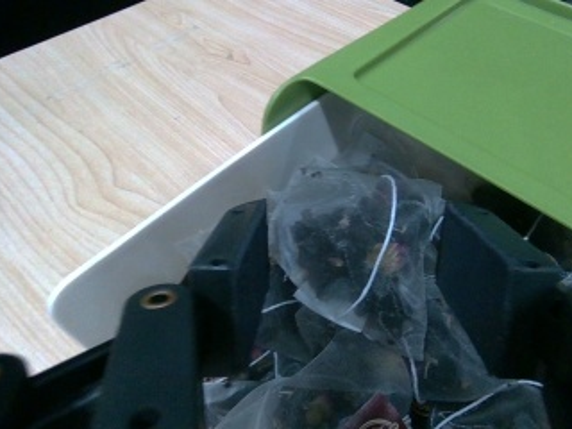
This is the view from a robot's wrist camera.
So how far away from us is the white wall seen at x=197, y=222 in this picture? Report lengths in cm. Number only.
12.3
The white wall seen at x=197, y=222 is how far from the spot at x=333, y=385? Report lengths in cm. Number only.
6.2
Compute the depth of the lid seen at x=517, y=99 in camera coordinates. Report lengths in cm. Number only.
12.5
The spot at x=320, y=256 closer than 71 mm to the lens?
No.
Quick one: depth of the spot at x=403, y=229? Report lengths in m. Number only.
0.091
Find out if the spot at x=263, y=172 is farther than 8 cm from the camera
Yes.
